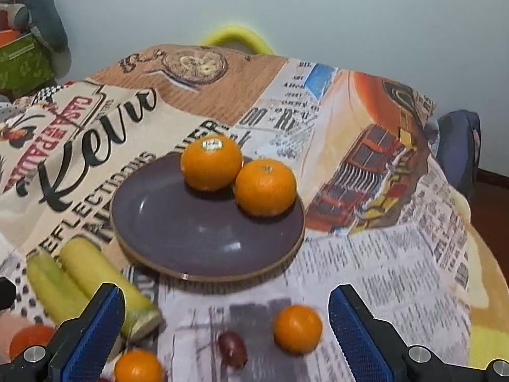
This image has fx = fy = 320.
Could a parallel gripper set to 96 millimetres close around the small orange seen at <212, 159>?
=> Yep
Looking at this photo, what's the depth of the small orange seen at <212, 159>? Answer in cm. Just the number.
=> 31.9
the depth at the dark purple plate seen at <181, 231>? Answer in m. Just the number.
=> 0.309
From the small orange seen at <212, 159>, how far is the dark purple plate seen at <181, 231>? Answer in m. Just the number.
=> 0.079
